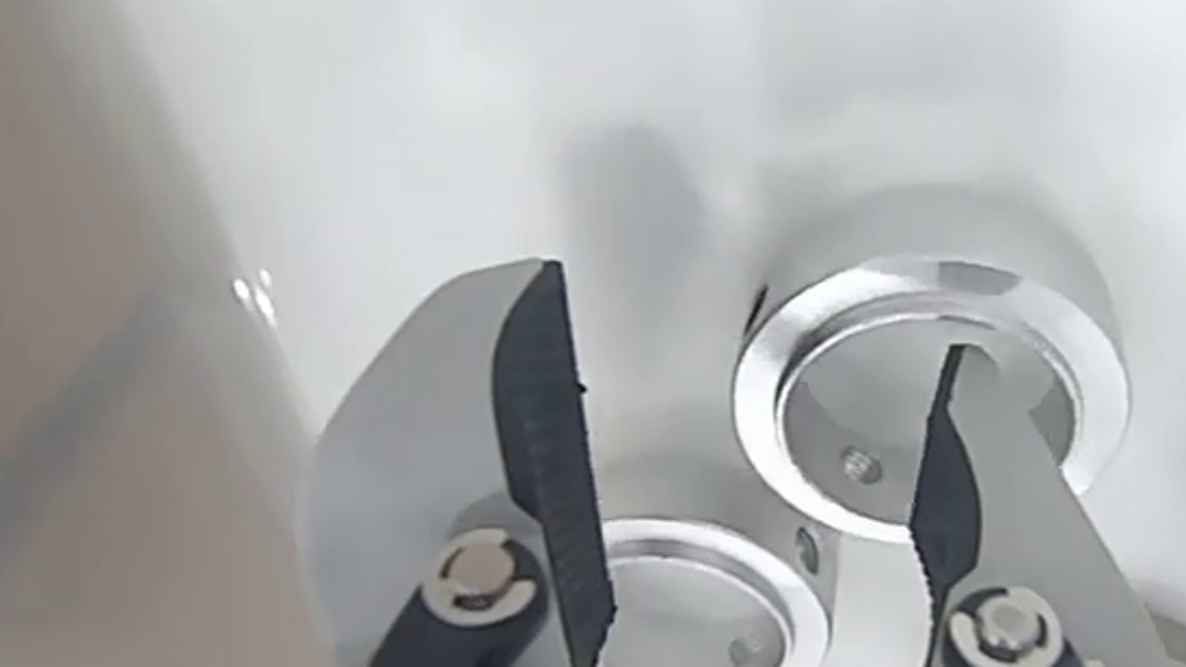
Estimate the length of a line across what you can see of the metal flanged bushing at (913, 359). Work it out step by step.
True size ≈ 4.7 cm
Endpoints: (733, 410), (1110, 304)
Size in the image = √((1110 − 733)² + (410 − 304)²) = 392 px
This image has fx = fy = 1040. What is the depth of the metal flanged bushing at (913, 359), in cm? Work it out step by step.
Depth = focal length × true size ÷ size in the image = 1040 × 4.7 ÷ 392 = 12.5 cm
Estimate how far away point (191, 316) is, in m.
0.142
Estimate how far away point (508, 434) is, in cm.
10.5
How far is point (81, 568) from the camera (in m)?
0.127
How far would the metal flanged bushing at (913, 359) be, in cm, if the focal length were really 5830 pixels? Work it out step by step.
Depth = focal length × true size ÷ size in the image = 5830 × 4.7 ÷ 392 = 69.9 cm
